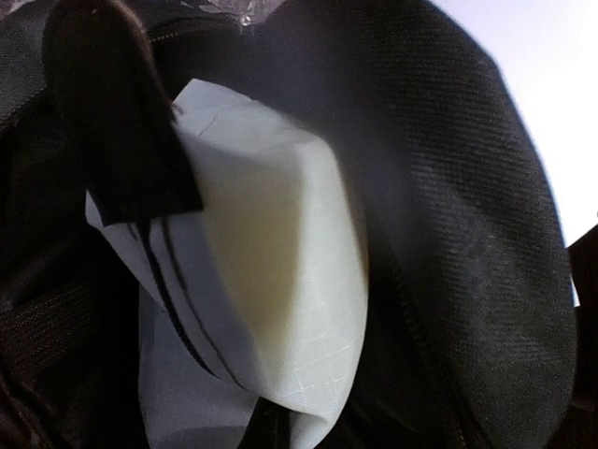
0.03 m — is the point at x=498, y=340 closer than that to the camera? Write 1 for yes and 0 for no. 0
Estimate how far from the lens the point at x=310, y=258 is. Answer in meters. Just the number. 0.07
What depth would a depth sensor at the camera report for the point at x=498, y=412? Answer in meters. Just the number. 0.06
what depth is the point at x=317, y=359 at
Answer in meters. Just the number. 0.07
In this picture, how far from the camera is the point at x=320, y=367? Answer in meters. Just the number. 0.07
Depth of the point at x=307, y=287 from the viewer? Answer in meters. Just the number. 0.07
Find the depth of the point at x=299, y=329. Answer in meters. Just the number. 0.07
